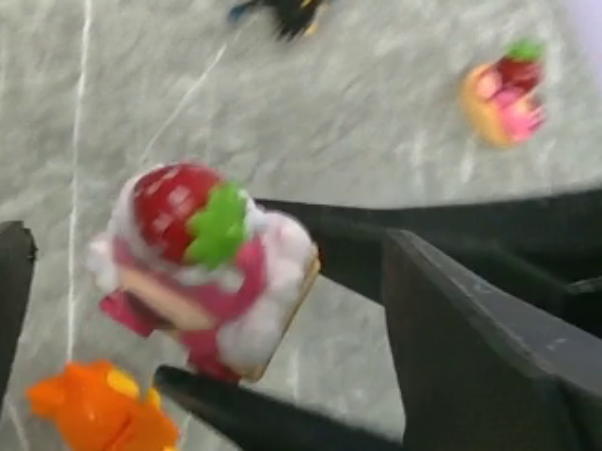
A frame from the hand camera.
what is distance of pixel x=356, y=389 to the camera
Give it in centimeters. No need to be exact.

About 43 centimeters.

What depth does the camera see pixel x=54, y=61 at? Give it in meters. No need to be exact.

About 0.36 meters.

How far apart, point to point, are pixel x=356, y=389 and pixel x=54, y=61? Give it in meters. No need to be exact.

About 0.25 meters.

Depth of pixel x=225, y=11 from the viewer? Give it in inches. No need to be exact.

About 17 inches.

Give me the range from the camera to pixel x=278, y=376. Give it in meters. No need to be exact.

About 0.40 meters.

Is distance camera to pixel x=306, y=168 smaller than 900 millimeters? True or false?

True.

